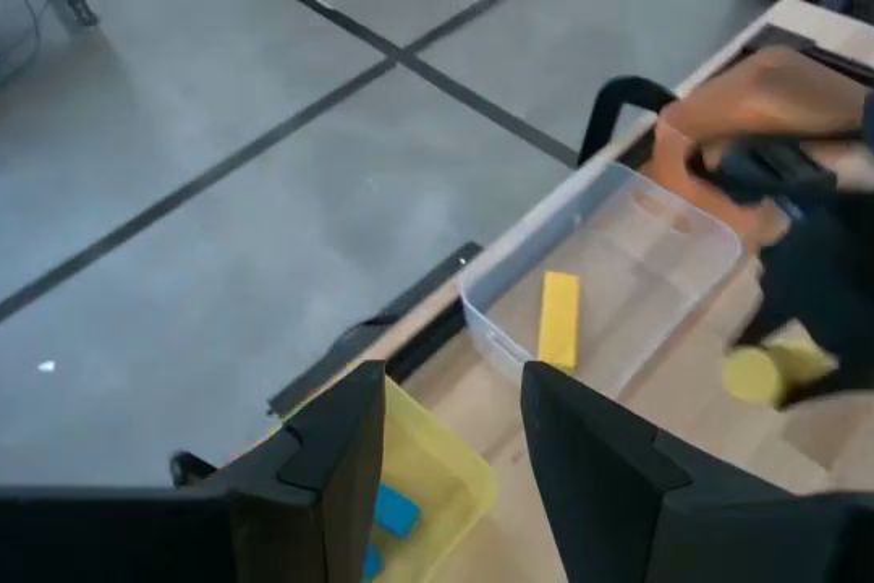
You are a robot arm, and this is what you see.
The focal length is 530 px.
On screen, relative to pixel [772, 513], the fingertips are higher.
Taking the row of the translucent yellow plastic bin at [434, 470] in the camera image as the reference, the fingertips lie above it.
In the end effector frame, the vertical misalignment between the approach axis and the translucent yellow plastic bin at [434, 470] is 0.208 m down.
